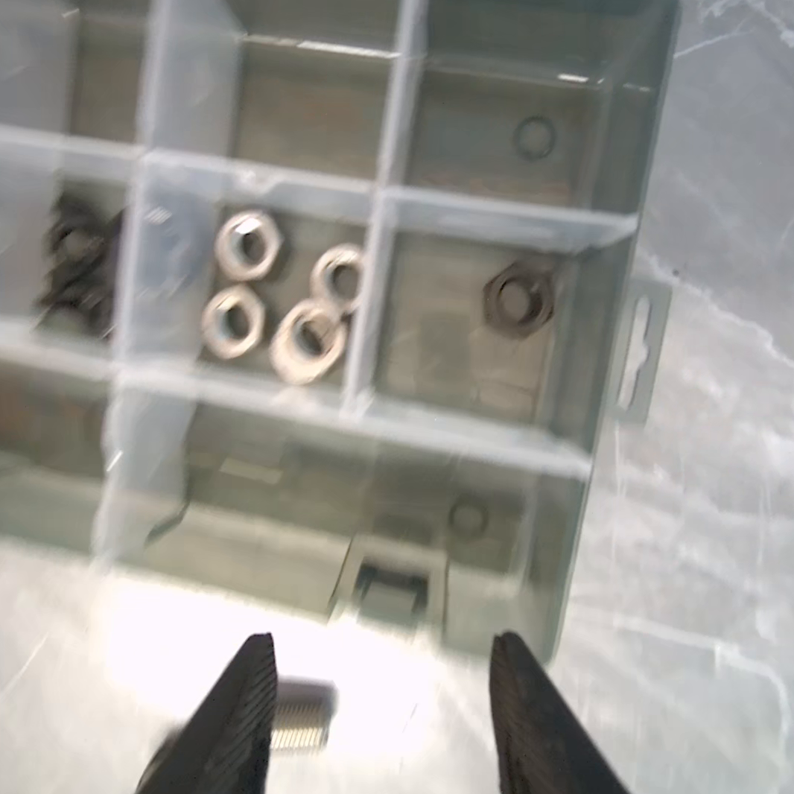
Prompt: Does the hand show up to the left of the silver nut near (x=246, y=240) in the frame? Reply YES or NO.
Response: NO

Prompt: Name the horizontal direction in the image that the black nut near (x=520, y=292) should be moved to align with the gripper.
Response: left

